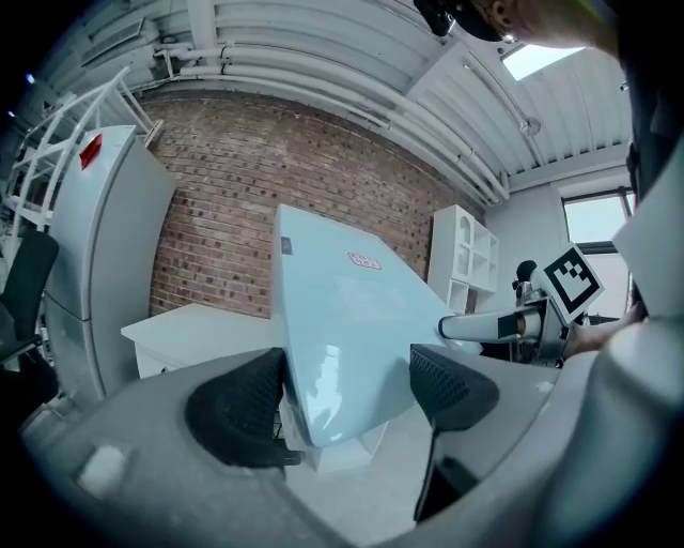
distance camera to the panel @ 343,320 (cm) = 10
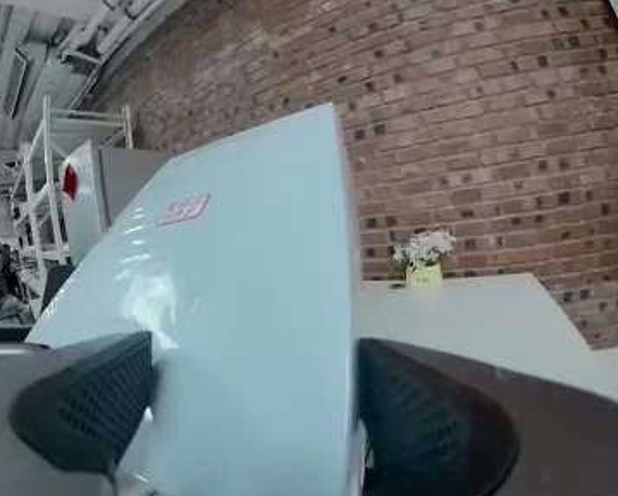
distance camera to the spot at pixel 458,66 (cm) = 75
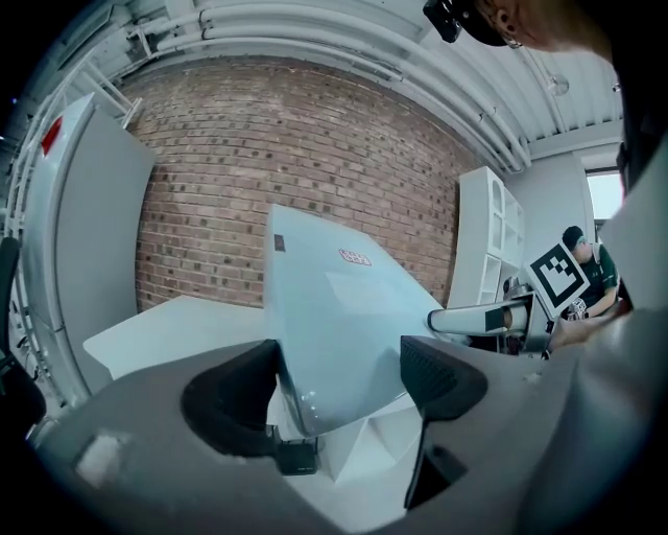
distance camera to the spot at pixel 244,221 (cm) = 71
